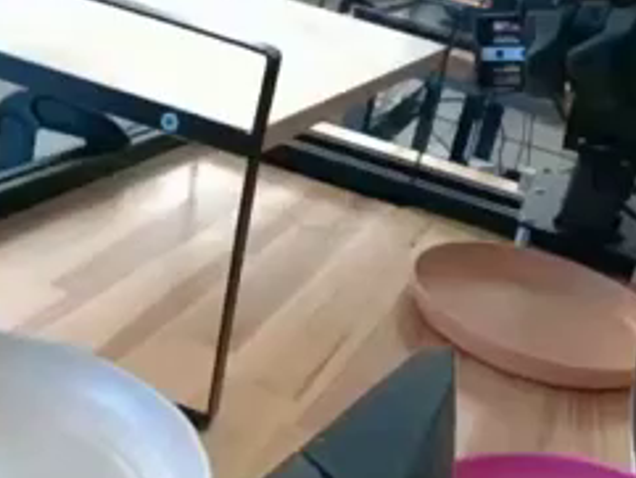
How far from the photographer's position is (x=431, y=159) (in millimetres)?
864

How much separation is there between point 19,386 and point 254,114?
154 mm

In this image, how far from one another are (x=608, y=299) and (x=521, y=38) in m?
0.215

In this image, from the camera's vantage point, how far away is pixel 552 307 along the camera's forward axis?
62.4cm

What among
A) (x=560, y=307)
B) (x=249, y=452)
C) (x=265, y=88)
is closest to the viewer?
(x=265, y=88)

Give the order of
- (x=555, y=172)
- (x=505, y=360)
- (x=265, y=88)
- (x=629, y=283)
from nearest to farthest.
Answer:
1. (x=265, y=88)
2. (x=505, y=360)
3. (x=629, y=283)
4. (x=555, y=172)

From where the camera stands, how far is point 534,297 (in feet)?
2.081

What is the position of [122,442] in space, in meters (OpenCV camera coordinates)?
(-0.077, 0.083, 0.368)

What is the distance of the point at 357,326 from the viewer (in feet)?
1.769

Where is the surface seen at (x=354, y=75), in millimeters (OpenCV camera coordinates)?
(23, -96, 504)

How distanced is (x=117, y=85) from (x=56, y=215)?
0.257m

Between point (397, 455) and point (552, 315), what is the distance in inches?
22.10

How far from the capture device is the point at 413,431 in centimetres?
7.9

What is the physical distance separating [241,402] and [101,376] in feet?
0.260

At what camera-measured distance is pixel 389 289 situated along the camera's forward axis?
0.601 metres

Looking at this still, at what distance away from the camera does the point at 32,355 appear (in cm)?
39.3

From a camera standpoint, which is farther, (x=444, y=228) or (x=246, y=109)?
(x=444, y=228)

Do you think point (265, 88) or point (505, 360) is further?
point (505, 360)

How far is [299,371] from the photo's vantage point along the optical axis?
0.476 m

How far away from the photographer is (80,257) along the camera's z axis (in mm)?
553

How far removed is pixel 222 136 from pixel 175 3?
260 mm

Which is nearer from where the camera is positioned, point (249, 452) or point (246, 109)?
point (246, 109)

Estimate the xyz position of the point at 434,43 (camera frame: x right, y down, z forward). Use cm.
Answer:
(9.8, -16.3, 70.7)
